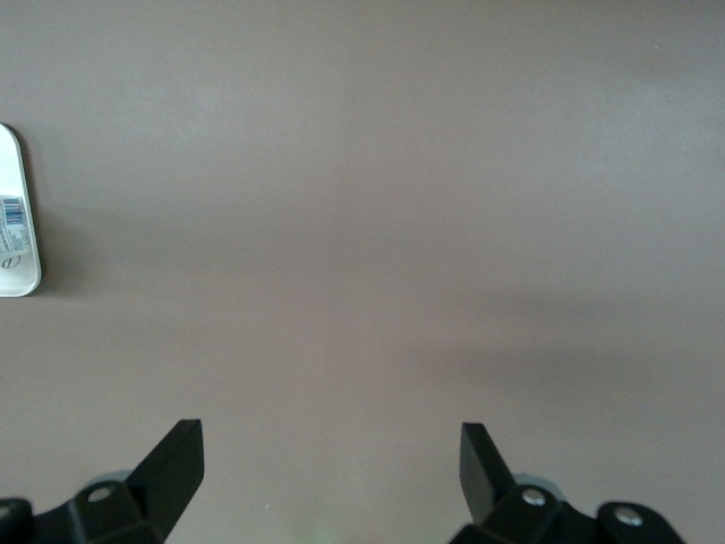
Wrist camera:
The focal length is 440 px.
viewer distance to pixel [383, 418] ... 23.9 inches
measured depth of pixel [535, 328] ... 22.7 inches
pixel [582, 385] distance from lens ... 23.3 inches
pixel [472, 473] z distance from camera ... 5.1 inches
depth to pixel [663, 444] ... 23.9 inches
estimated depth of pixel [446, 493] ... 24.8 inches
